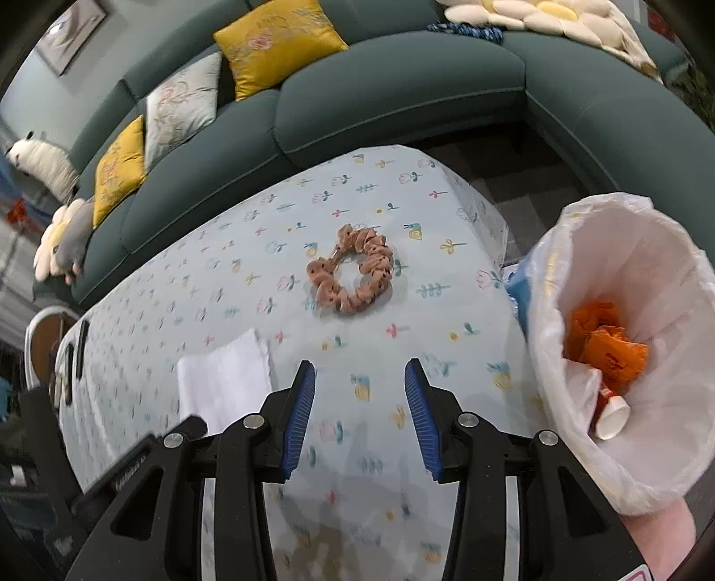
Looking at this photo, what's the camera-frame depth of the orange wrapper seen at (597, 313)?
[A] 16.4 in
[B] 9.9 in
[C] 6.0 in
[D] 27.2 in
[B] 9.9 in
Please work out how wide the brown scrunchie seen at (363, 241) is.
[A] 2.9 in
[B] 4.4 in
[A] 2.9 in
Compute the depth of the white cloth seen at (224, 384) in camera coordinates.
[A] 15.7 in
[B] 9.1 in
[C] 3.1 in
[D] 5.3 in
[B] 9.1 in
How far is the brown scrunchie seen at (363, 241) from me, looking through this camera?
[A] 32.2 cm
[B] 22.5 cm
[B] 22.5 cm
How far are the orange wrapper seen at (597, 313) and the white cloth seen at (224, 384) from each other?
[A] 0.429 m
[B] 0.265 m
[A] 0.429 m
